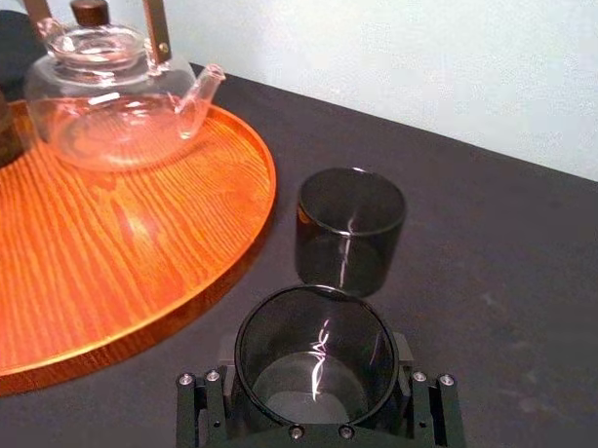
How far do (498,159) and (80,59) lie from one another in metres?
0.385

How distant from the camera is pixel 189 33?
0.537 m

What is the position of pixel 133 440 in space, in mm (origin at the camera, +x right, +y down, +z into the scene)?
(-79, 103, 179)

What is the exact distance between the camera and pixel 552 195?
346 millimetres

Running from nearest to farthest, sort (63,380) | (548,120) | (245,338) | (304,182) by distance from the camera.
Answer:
1. (245,338)
2. (63,380)
3. (304,182)
4. (548,120)

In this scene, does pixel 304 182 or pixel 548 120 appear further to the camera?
pixel 548 120

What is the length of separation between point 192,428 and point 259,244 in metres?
0.151

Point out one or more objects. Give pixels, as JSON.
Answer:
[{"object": "glass", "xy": [314, 366]}]

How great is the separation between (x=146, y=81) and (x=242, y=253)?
164 millimetres

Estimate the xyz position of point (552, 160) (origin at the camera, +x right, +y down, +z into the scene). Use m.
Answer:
(0.259, -0.065, 0.390)

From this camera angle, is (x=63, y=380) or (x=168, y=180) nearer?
(x=63, y=380)

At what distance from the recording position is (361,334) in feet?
0.598

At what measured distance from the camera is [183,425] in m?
0.137

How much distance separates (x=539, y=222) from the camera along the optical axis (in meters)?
0.316

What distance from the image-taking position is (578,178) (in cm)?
37.0

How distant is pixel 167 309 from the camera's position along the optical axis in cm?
21.4

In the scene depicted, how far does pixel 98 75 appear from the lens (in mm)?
293

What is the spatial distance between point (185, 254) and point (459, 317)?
18.6cm
